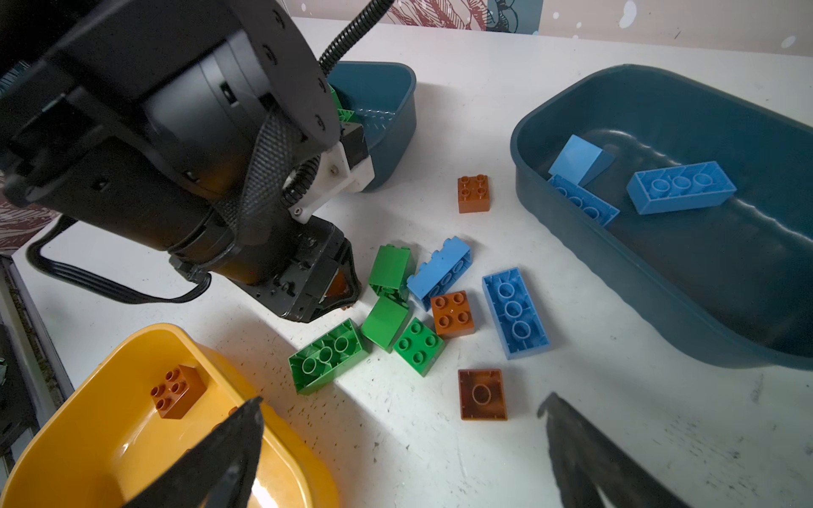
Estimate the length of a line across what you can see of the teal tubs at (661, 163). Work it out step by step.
Actual size ≈ 22.0 cm
Edges: (661, 69), (661, 335)
Size in pixels = 335 - 69 = 266 px
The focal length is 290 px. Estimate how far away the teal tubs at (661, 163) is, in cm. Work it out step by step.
Depth = focal length × actual size / size in pixels = 290 × 22.0 / 266 = 24.0 cm
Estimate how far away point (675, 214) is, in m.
0.257
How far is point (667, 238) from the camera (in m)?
0.249
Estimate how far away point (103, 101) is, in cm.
9.0
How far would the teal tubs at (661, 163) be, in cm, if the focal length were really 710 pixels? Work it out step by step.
Depth = focal length × actual size / size in pixels = 710 × 22.0 / 266 = 58.7 cm
